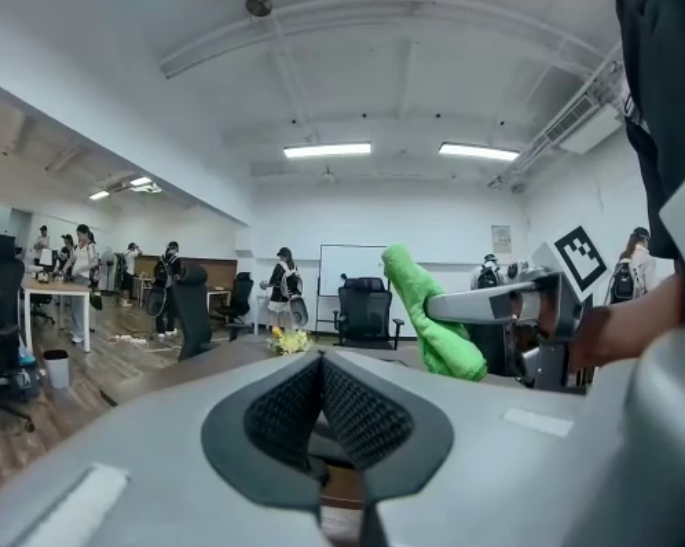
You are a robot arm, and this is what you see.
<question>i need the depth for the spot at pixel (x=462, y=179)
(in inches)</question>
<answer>Roughly 135.6 in.</answer>
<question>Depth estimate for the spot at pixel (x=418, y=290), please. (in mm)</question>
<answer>The depth is 200 mm.</answer>
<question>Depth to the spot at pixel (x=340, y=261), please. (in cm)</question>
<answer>Somewhere near 351.1 cm.</answer>
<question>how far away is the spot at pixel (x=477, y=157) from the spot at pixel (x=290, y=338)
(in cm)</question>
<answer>Roughly 408.7 cm.</answer>
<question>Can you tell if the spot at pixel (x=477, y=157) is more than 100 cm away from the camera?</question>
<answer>yep</answer>
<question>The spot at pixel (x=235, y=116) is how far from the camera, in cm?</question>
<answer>That's 223.3 cm.</answer>
